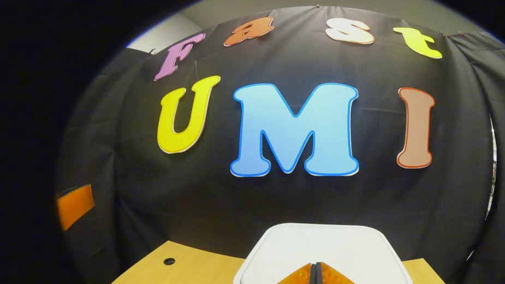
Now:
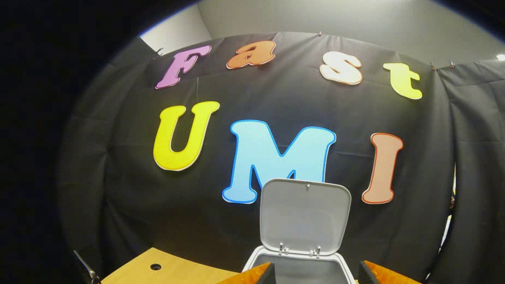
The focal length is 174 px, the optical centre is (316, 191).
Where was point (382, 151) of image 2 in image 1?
[414, 107]
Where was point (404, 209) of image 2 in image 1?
[445, 176]
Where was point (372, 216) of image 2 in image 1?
[409, 184]
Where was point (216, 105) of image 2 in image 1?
[216, 78]
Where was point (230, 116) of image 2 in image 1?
[233, 85]
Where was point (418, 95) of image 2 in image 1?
[438, 55]
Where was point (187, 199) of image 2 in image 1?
[195, 180]
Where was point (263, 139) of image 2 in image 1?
[272, 101]
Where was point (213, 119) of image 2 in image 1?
[215, 93]
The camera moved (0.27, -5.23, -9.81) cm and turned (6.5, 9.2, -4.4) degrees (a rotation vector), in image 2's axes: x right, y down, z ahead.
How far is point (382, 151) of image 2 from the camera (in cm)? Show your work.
Match in image 1: (414, 107)
Lens distortion: too large to triangulate
Depth: about 58.4 cm
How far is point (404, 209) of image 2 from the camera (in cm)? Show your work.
Match in image 1: (445, 176)
Lens distortion: too large to triangulate
Depth: about 64.6 cm
